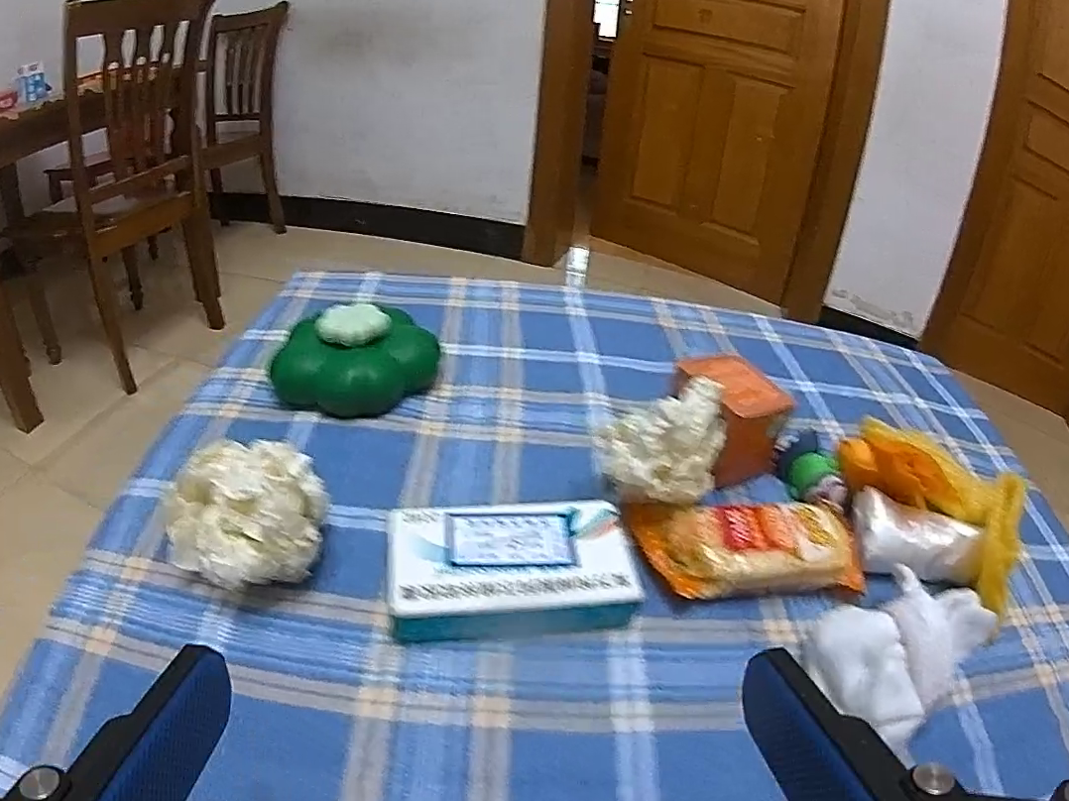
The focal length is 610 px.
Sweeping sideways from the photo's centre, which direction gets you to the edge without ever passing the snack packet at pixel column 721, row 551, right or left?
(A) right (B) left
B
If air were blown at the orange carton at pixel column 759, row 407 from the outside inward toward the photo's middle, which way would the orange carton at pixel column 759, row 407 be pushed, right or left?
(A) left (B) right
A
